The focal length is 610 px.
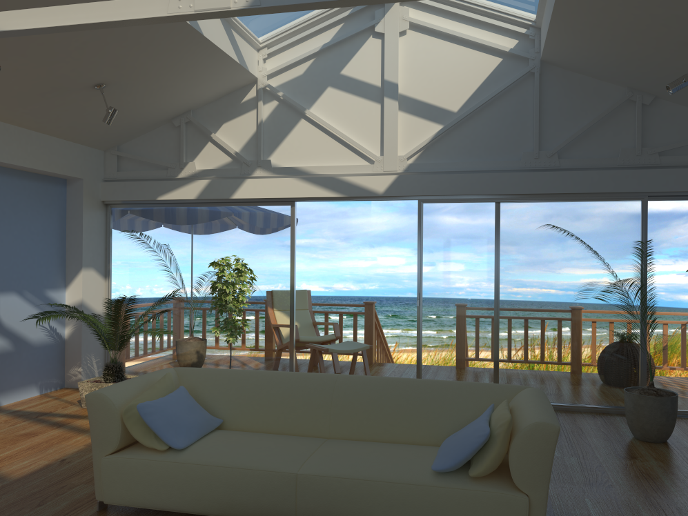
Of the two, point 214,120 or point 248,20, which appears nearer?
point 248,20

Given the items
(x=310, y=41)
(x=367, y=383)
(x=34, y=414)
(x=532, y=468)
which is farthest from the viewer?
(x=310, y=41)

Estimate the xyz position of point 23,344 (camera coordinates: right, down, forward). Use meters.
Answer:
(-3.08, 0.83, 5.89)

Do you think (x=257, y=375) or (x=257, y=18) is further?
(x=257, y=18)

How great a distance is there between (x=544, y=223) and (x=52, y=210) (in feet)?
16.0

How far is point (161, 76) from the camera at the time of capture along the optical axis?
5587mm

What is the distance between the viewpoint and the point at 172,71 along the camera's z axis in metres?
5.57

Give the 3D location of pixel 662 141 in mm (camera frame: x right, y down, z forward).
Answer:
(2866, -1045, 5495)

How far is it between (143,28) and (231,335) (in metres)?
2.74

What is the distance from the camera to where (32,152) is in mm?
5713

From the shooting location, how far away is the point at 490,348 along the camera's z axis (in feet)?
19.0

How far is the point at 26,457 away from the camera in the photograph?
4.19 m

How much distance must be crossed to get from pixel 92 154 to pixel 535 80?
4.60 m

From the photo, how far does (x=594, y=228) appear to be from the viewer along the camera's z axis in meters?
5.60

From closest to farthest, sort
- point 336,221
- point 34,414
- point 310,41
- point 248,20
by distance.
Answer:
point 34,414 → point 248,20 → point 310,41 → point 336,221

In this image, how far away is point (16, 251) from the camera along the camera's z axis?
5.79 metres

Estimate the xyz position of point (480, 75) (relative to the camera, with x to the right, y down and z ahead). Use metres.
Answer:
(1.31, -1.75, 5.88)

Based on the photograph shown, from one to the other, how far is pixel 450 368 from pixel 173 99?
3.81 metres

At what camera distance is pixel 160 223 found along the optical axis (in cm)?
668

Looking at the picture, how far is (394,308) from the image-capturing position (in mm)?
12633

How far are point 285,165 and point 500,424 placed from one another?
4136mm

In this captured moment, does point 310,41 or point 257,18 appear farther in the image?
point 310,41

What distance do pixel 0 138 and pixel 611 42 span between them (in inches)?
202
